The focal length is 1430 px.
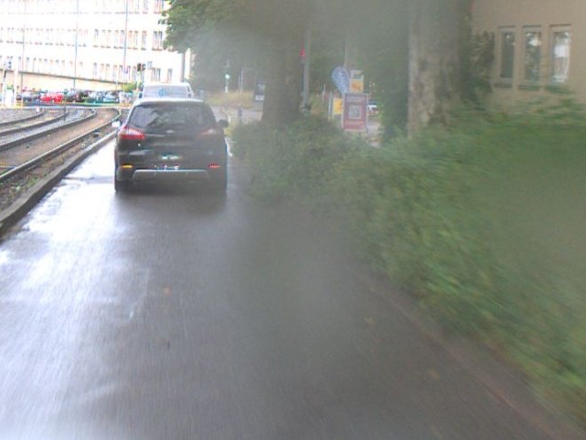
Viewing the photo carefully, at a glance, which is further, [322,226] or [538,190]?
[322,226]

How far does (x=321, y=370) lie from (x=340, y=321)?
175 cm

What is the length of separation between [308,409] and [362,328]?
2.63m

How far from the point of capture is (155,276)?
12.6 meters

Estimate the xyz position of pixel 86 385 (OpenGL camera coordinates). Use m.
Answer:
(-1.11, -0.84, -7.68)

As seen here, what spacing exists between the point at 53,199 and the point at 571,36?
38.3 feet

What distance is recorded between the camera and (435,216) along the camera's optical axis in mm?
9919

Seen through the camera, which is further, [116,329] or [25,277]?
[25,277]

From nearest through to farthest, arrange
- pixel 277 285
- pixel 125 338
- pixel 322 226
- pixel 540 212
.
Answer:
pixel 540 212 < pixel 125 338 < pixel 277 285 < pixel 322 226

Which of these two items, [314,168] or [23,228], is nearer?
[23,228]

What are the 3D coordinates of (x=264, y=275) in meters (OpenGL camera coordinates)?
(-0.25, -0.46, -12.50)

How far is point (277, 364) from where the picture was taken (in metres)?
8.48

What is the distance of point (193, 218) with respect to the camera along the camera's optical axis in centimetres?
1839

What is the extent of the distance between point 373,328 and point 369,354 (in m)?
1.07

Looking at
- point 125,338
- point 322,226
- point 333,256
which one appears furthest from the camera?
point 322,226

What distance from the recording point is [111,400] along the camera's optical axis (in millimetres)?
7286

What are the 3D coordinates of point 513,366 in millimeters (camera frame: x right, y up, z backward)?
(1201, -752, -7996)

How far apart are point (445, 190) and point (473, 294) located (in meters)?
2.10

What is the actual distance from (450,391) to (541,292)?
73cm

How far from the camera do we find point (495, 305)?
8.12 m

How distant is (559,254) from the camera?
304 inches

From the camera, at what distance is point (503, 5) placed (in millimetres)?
32019

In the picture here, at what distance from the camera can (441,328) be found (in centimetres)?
959
